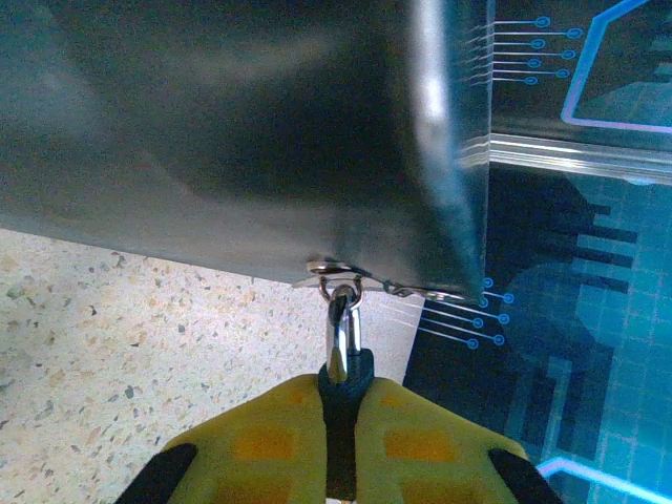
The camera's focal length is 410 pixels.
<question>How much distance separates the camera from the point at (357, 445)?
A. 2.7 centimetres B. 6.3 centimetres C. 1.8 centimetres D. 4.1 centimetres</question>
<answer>B</answer>
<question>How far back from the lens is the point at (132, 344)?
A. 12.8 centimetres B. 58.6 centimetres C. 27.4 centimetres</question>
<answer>A</answer>
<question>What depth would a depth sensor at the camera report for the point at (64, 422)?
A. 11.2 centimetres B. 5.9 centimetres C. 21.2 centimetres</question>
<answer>A</answer>
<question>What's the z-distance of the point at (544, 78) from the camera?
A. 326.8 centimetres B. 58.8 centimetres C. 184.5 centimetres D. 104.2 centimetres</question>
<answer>B</answer>
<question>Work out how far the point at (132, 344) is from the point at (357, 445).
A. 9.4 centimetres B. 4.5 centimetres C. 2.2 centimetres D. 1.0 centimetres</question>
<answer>A</answer>
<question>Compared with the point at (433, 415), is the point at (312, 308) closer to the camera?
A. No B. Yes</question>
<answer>A</answer>
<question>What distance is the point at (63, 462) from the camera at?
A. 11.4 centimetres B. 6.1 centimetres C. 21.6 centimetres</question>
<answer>A</answer>
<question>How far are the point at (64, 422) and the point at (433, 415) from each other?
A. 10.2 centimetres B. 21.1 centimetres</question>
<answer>A</answer>
